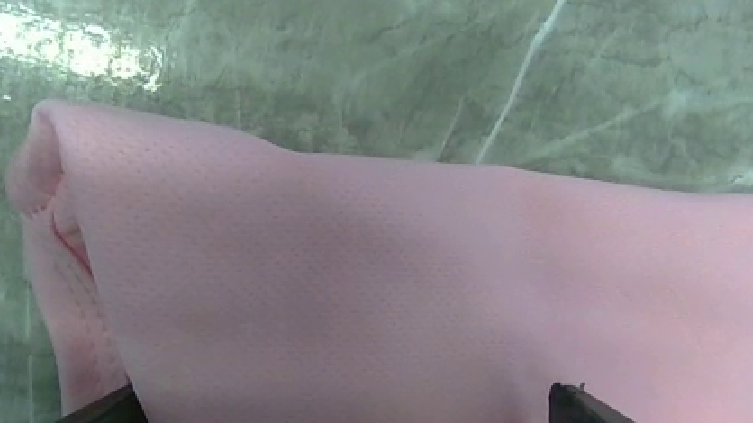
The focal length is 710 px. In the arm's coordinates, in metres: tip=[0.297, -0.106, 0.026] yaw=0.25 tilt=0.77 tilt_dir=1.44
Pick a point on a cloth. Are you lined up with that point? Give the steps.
Cloth: at (343, 333)
Spot straight below the gripper: (351, 393)
Offset right in the image: about -0.002 m
Offset up in the image: about 0.013 m
Image right, in the arm's axes = (cos(yaw), sin(yaw)) = (cos(0.25), sin(0.25)) = (0.969, 0.247)
Image up, in the arm's axes = (-sin(yaw), cos(yaw)) = (-0.247, 0.969)
Move = offset right * image right + offset up * image up = -0.002 * (0.969, 0.247) + 0.013 * (-0.247, 0.969) = (-0.005, 0.012) m
New position = tip + move = (0.297, -0.106) + (-0.005, 0.012) = (0.292, -0.094) m
Distance to move = sqrt((-0.005)^2 + 0.012^2) = 0.013 m
Lined up (within 0.02 m)? 0.013 < 0.02, so yes
